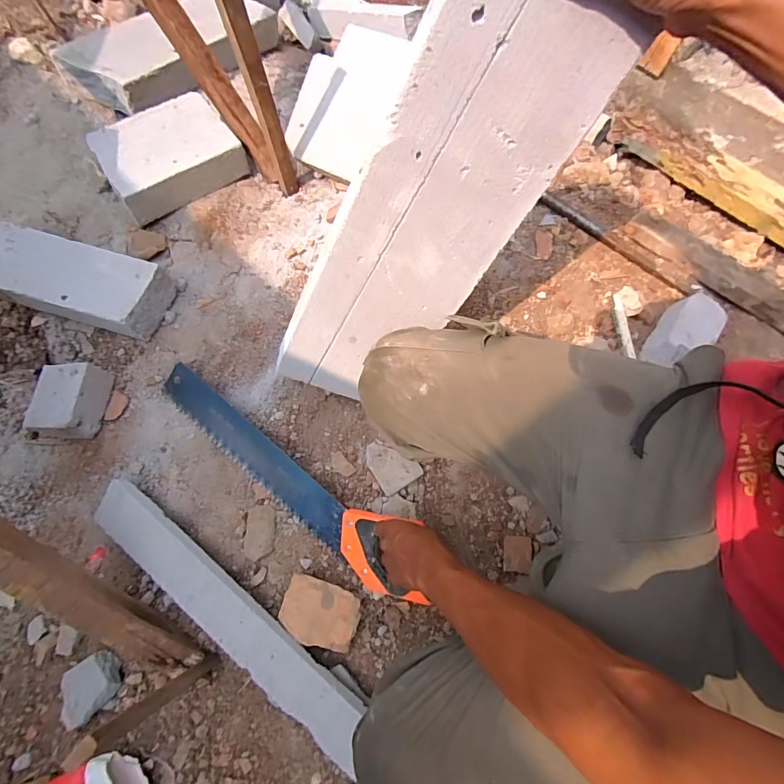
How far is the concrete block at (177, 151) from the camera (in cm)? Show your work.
Opposite edges: (111, 187), (230, 129)
Physical size ≈ 27.8 cm
Apparent size = √((230 - 111)² + (187 - 129)²) = 132 px
Focal length ≈ 420 px
Depth = focal length × physical size / apparent size = 420 × 27.8 / 132 = 88.5 cm
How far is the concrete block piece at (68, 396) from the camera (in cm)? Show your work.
Opposite edges: (30, 401), (109, 401)
Physical size ≈ 13.1 cm
Apparent size = 109 - 30 = 79 px
Depth = focal length × physical size / apparent size = 420 × 13.1 / 79 = 69.6 cm
